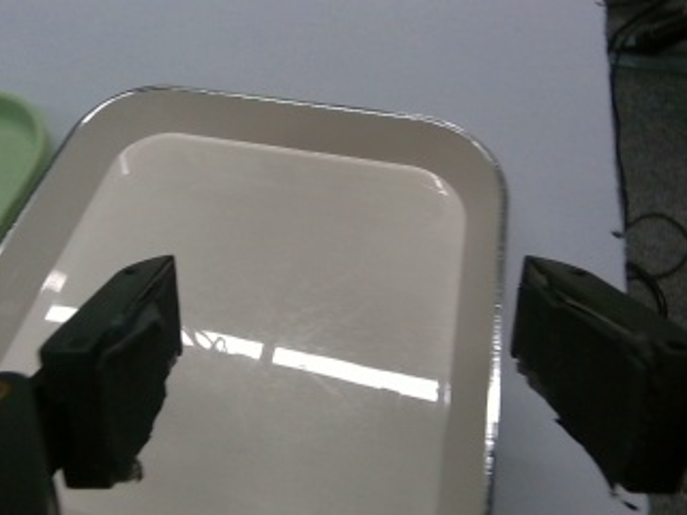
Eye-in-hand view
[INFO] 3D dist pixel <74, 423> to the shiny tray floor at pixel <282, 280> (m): 0.097
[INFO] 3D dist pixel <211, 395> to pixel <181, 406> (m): 0.009
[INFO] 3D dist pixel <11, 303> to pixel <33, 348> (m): 0.016
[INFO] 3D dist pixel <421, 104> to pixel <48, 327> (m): 0.164
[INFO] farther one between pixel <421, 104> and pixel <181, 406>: pixel <421, 104>
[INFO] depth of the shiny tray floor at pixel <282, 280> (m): 0.155
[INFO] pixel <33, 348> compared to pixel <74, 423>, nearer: pixel <74, 423>
